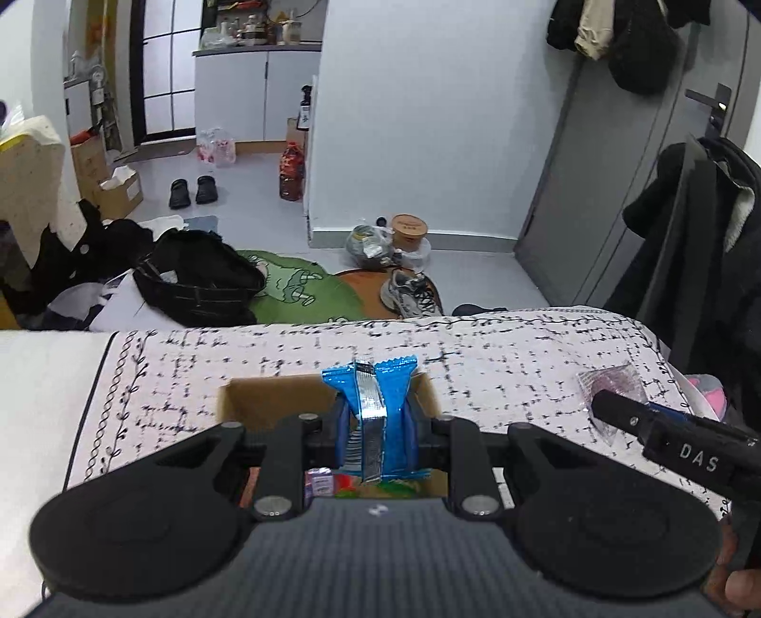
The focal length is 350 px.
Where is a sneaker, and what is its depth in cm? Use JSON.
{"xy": [405, 294], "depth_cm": 106.5}
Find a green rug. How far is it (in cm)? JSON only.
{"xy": [299, 293], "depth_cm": 114.5}
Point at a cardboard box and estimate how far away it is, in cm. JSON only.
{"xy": [255, 402], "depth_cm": 25.3}
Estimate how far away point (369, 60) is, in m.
0.94
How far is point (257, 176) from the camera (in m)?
1.80
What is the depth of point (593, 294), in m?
1.08
